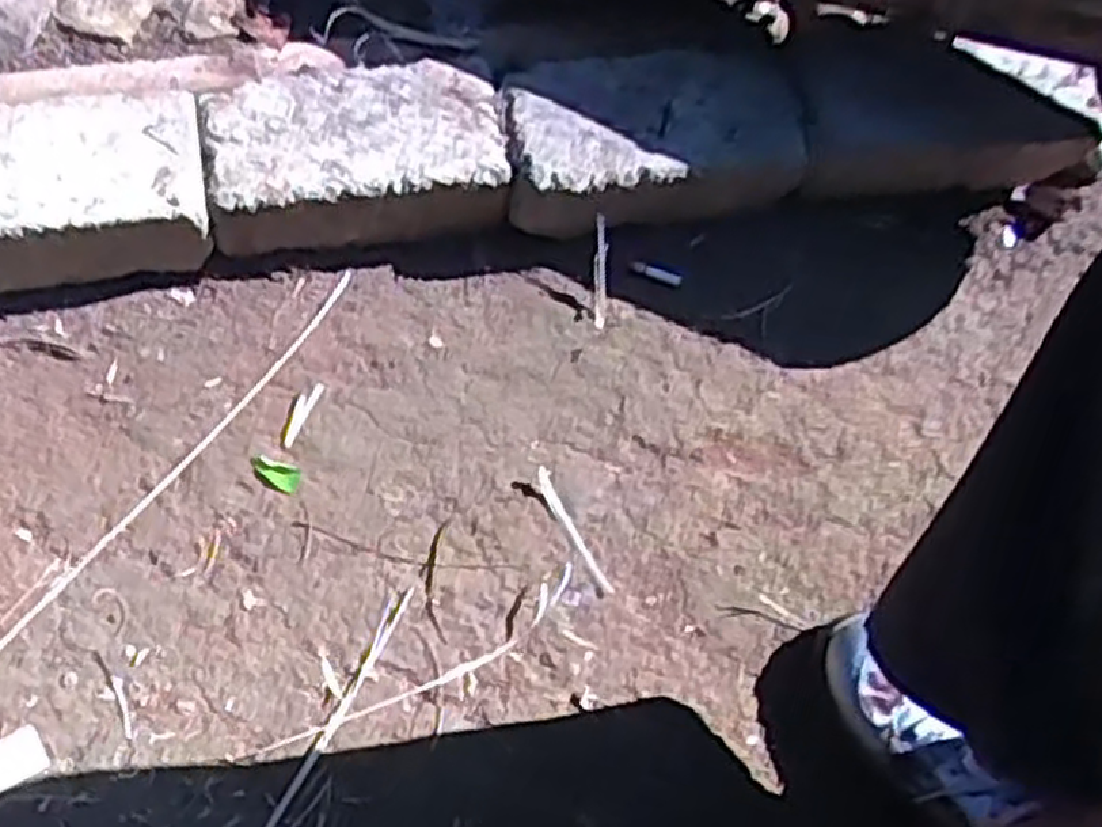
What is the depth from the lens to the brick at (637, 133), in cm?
76.5
